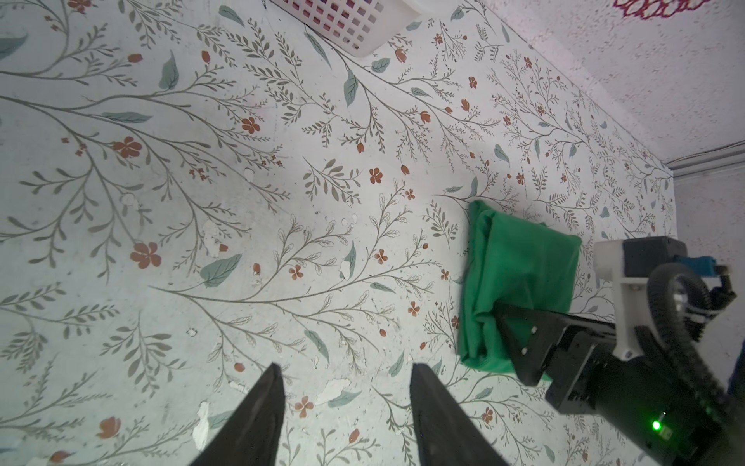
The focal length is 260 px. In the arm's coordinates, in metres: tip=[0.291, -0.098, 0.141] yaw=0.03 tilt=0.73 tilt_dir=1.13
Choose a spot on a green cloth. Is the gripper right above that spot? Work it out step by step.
Green cloth: at (524, 258)
Spot straight below the gripper: (286, 324)
Offset right in the image ≈ 0.255 m
Offset up in the image ≈ 0.055 m
Image right, in the arm's axes = (cos(yaw), sin(yaw)) = (cos(0.03), sin(0.03)) = (1.000, 0.030)
Image up, in the arm's axes = (-sin(yaw), cos(yaw)) = (-0.030, 1.000)
Move = offset right · image right + offset up · image up = 0.255 · (1.000, 0.030) + 0.055 · (-0.030, 1.000) = (0.253, 0.063) m
Target = tip + move = (0.291, -0.098) + (0.253, 0.063) = (0.544, -0.035) m
Length of the move = √(0.253² + 0.063²) = 0.261 m
Lined up (within 0.02 m)? 0.261 ≥ 0.02, so no
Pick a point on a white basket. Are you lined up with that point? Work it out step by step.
White basket: at (358, 25)
Spot straight below the gripper: (286, 324)
Offset right in the image ≈ 0.044 m
Offset up in the image ≈ 0.239 m
Image right, in the arm's axes = (cos(yaw), sin(yaw)) = (cos(0.03), sin(0.03)) = (1.000, 0.030)
Image up, in the arm's axes = (-sin(yaw), cos(yaw)) = (-0.030, 1.000)
Move = offset right · image right + offset up · image up = 0.044 · (1.000, 0.030) + 0.239 · (-0.030, 1.000) = (0.037, 0.240) m
Target = tip + move = (0.291, -0.098) + (0.037, 0.240) = (0.328, 0.142) m
Length of the move = √(0.037² + 0.240²) = 0.243 m
Lined up (within 0.02 m)? 0.243 ≥ 0.02, so no
